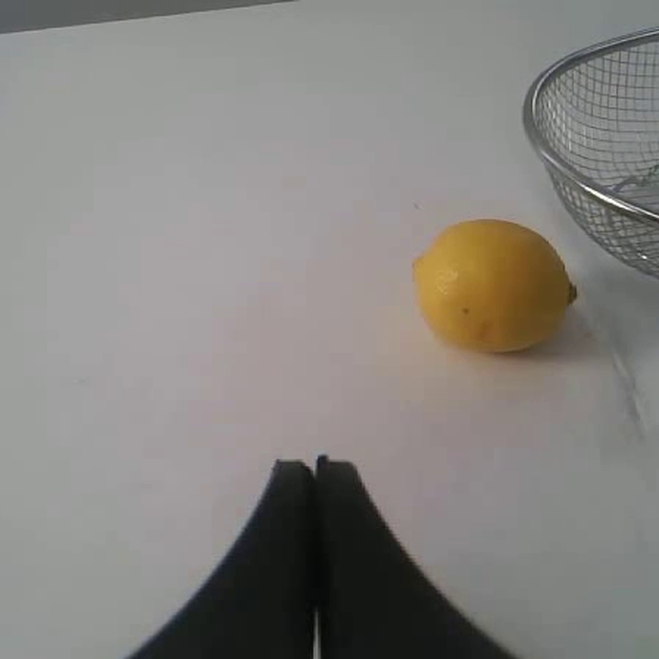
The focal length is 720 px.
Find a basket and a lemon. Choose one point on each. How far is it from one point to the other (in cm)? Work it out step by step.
Basket: pixel (602, 212), depth ≈ 30.4 cm
Lemon: pixel (492, 284), depth ≈ 27.9 cm
Offset across the image ≈ 6.1 cm
Depth offset = 30.4 − 27.9 = 2.5 cm
Total distance = √(offset across the image² + depth offset²) = √(6.1² + 2.5²) = 6.6 cm
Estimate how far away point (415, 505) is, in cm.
25.8
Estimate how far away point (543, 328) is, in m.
0.291
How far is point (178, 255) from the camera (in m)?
0.383
